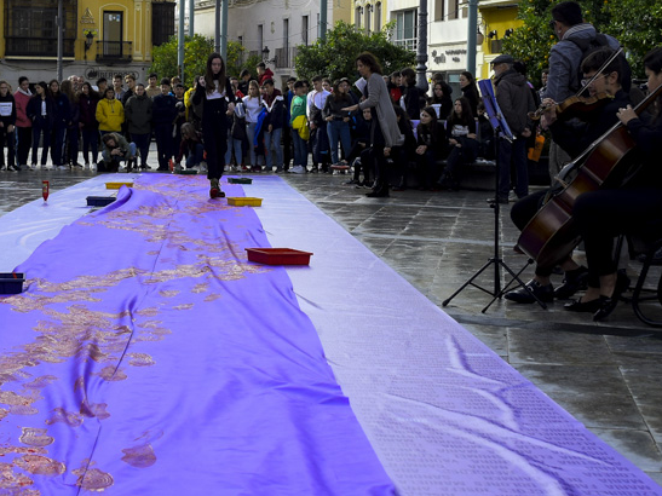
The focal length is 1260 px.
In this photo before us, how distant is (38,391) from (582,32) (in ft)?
19.4

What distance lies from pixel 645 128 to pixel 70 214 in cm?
699

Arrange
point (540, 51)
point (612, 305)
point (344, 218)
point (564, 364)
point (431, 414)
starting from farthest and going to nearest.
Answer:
point (540, 51)
point (344, 218)
point (612, 305)
point (564, 364)
point (431, 414)

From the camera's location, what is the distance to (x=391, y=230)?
12477 millimetres

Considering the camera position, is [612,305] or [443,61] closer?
[612,305]

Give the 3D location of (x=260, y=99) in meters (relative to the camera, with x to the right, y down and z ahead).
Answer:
(-1.36, -2.87, 24.33)

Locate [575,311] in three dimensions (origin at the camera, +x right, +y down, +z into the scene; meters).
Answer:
(1.49, 0.39, 7.85)

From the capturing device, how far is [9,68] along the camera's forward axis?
59.2m

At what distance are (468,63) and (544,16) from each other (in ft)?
14.7

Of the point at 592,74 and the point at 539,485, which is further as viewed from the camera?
the point at 592,74

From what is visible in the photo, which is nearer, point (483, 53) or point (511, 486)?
point (511, 486)

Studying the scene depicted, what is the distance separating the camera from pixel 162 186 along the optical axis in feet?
56.0

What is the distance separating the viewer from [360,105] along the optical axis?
1637 cm

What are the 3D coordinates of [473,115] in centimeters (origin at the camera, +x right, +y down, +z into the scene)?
(213, -199, 1914)

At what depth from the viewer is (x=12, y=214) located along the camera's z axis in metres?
12.9

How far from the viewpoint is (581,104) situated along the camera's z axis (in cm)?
827

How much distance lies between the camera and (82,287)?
7.80m

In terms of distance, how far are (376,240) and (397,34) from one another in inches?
1587

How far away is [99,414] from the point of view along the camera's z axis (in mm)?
4708

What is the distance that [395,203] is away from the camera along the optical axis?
16122mm

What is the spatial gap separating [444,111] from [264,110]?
209 inches

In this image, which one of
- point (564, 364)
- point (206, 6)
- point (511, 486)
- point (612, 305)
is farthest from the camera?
point (206, 6)

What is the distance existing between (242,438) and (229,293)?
317 centimetres
